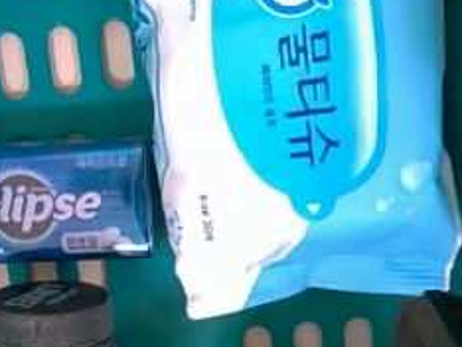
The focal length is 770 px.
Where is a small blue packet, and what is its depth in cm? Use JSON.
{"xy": [40, 200], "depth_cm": 24.6}
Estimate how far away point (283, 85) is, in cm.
20.7
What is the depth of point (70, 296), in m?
0.238
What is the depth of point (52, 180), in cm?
24.5
